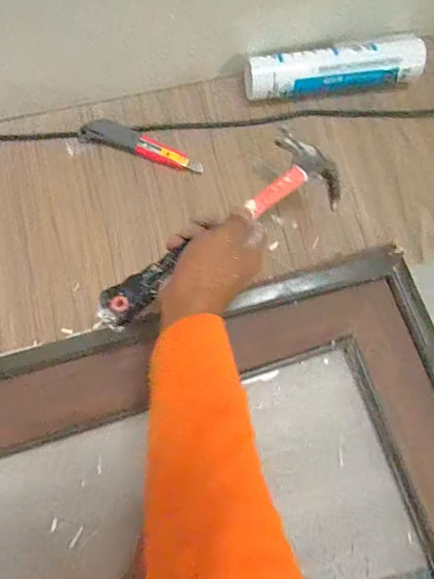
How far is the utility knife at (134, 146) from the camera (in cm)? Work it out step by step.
Edges: (79, 129), (201, 166)
Real size parallel to the image plane ≈ 15.6 cm
Apparent size = √((201 - 79)² + (166 - 129)²) = 127 px
Focal length ≈ 430 px
Distance from the camera = focal length · real size / apparent size = 430 · 15.6 / 127 = 52.8 cm
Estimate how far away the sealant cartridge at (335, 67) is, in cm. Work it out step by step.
Edges: (243, 82), (427, 55)
Real size parallel to the image plane ≈ 23.1 cm
Apparent size = √((427 - 243)² + (82 - 55)²) = 186 px
Distance from the camera = focal length · real size / apparent size = 430 · 23.1 / 186 = 53.4 cm
